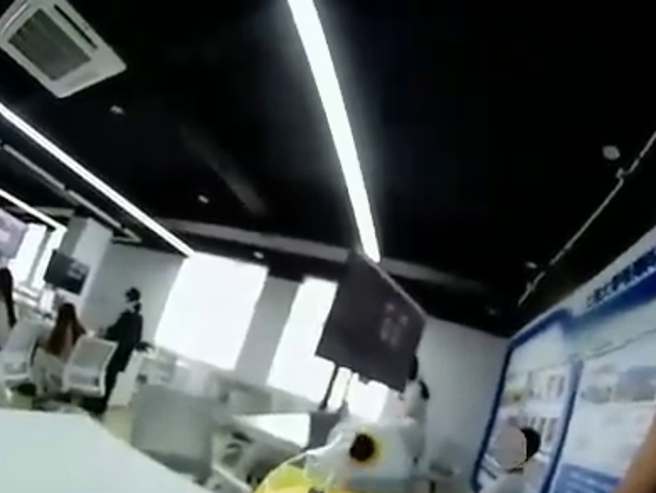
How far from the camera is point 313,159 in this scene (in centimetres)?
292.8

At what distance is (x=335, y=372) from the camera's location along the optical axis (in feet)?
3.903

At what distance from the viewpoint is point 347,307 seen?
1.040 m

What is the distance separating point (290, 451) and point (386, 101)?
2.312 m

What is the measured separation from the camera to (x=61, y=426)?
80.8cm

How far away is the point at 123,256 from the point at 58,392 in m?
3.796

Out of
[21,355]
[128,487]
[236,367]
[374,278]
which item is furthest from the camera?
[236,367]

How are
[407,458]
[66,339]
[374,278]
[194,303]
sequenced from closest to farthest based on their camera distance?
[407,458], [374,278], [66,339], [194,303]

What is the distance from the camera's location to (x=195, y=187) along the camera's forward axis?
12.814 ft

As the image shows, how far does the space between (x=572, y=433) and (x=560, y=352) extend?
0.911m

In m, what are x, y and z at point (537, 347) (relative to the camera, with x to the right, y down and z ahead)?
(2.191, 0.936, 3.134)

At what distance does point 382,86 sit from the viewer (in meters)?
2.018

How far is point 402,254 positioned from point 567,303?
1896 mm

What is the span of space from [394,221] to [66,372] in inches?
130.22

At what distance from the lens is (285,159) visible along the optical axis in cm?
302.8

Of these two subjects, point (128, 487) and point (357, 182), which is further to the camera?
point (357, 182)

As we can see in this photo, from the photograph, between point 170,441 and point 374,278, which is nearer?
point 374,278

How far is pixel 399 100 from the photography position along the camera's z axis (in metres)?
2.085

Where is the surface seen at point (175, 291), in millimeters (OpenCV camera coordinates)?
(-2499, 672, 5456)

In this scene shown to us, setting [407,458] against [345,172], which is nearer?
[407,458]

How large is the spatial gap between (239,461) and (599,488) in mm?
2271

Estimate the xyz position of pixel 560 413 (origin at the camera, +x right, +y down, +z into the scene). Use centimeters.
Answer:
(177.4, 113.2, 202.9)

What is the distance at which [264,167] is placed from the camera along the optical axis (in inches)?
126.54
